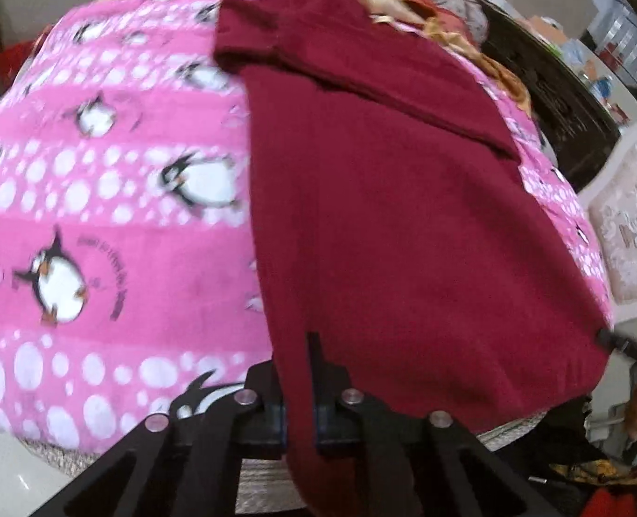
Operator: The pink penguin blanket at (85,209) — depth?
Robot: about 5.3 in
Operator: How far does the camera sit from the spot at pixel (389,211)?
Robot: about 7.4 in
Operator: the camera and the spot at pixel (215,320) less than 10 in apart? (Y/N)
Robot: Y
